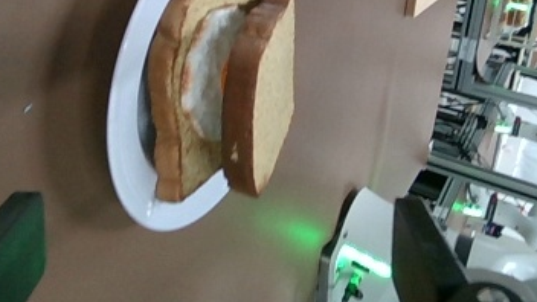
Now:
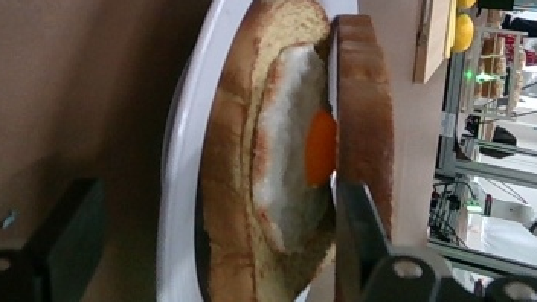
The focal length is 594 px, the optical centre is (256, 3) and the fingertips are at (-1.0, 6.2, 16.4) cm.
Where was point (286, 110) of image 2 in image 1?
[205, 52]
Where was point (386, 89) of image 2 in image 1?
[265, 42]
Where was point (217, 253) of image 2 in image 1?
[159, 136]
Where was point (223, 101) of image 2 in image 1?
[162, 44]
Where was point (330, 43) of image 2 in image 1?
[256, 3]
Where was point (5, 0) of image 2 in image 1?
out of view
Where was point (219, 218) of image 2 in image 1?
[160, 115]
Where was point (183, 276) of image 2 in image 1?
[129, 145]
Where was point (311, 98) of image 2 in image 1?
[229, 43]
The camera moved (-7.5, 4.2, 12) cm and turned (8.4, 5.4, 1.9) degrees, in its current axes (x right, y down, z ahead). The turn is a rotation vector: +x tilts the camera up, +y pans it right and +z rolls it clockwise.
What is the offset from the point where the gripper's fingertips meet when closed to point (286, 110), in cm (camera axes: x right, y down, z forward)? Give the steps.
Match in image 1: (205, 52)
Lens distortion: small
Corrected for the turn = (205, 52) rotated by (-8.4, -5.4, -1.9) degrees = (149, 145)
Disparity in x = 149 - 286 = -137 px
Pixels from centre = 149 - 256 = -107 px
Depth = (focal length × move right - pixels from centre × move ahead) / disparity = (594 × (-7.5) - (-107) × 12) / (-137) = (-4455 - (-1284)) / (-137) = -3171 / (-137) = 23.1 cm
Right of the camera = (x - centre x) × depth / focal length = (286 - 256) × 23.1 / 594 = 1.2 cm
Down from the camera = (y - centre y) × depth / focal length = (110 - 3) × 23.1 / 594 = 4.2 cm
From the fingertips = (right, down, depth) - fingertips = (1.2, 4.2, 23.1) - (-1.0, 6.2, 16.4) = (2.2, -2.0, 6.7) cm
Between the fingers? no
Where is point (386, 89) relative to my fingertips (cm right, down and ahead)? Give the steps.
Match in image 1: (265, 42)
Lens distortion: small
Corrected for the turn = (265, 42) rotated by (-8.4, -5.4, -1.9) degrees = (211, 132)
Disparity in x = 211 - 386 = -175 px
Pixels from centre = 211 - 256 = -45 px
Depth = (focal length × move right - pixels from centre × move ahead) / disparity = (594 × (-7.5) - (-45) × 12) / (-175) = (-4455 - (-540)) / (-175) = -3915 / (-175) = 22.4 cm
Right of the camera = (x - centre x) × depth / focal length = (386 - 256) × 22.4 / 594 = 4.9 cm
Down from the camera = (y - centre y) × depth / focal length = (89 - 3) × 22.4 / 594 = 3.2 cm
From the fingertips = (right, down, depth) - fingertips = (4.9, 3.2, 22.4) - (-1.0, 6.2, 16.4) = (5.9, -3.0, 6.0) cm
Between the fingers? no
